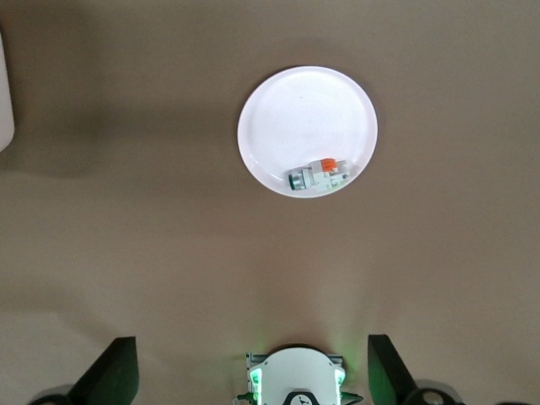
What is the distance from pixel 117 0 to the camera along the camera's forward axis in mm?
456

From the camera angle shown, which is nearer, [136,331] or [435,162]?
[435,162]

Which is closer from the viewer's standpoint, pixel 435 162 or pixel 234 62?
pixel 234 62

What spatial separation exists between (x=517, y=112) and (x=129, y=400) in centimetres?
56.8

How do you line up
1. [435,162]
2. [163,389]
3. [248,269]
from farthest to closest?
[163,389] > [248,269] > [435,162]

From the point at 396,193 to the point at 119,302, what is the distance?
0.507 metres

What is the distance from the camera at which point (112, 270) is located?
66.0 cm

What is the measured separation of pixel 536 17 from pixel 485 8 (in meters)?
0.064

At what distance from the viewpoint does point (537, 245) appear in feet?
2.050

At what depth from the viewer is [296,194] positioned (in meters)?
0.560

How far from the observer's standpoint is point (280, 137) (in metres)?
0.533

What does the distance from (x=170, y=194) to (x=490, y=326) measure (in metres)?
0.625

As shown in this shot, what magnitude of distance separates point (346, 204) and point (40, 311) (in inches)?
22.80

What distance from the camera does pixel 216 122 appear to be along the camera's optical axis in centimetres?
52.9

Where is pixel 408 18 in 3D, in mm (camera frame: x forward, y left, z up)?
(460, -166, 220)

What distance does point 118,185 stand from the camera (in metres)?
0.579

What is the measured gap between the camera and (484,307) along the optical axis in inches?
27.32

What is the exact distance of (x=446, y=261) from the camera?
25.31 inches

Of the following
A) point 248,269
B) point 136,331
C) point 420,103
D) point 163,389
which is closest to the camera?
point 420,103

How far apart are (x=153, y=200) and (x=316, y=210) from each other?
246mm

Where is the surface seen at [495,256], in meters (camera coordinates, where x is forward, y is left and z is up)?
(0.637, -0.374, -0.090)

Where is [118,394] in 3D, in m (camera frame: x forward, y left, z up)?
(0.133, 0.051, -0.065)
